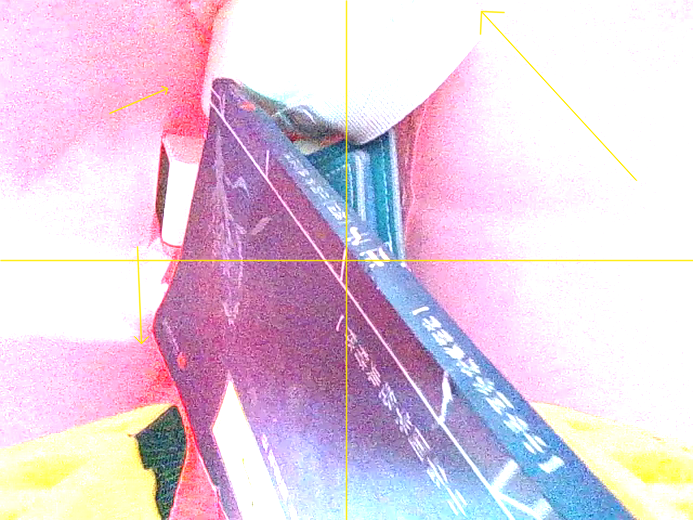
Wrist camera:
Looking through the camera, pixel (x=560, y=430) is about 3.0 inches away.
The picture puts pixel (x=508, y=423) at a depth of 2.4 inches.
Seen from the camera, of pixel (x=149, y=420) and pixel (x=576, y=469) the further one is pixel (x=149, y=420).
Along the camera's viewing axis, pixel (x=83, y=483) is 2.4 inches out.
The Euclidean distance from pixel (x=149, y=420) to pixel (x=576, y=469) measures 2.9 inches.
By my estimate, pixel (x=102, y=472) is 2.6 inches from the camera.
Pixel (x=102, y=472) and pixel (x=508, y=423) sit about 2.5 inches from each other.
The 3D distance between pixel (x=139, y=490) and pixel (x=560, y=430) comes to 3.0 inches.
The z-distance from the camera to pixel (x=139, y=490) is 3.0 inches.
